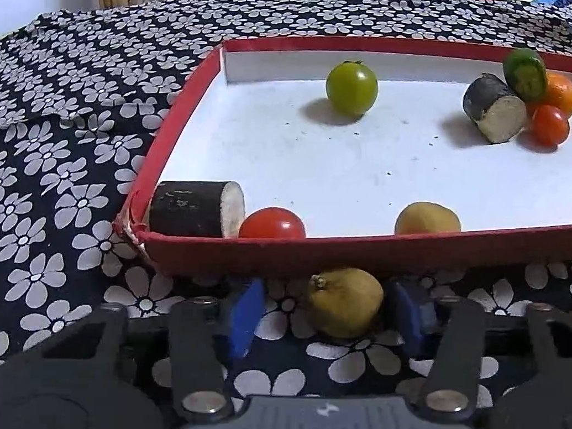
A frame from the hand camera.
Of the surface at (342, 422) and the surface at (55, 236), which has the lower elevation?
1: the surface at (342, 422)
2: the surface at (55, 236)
2

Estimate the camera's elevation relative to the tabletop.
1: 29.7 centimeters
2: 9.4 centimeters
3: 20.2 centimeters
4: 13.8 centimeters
4

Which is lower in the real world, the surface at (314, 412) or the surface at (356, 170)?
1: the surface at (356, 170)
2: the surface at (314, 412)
1

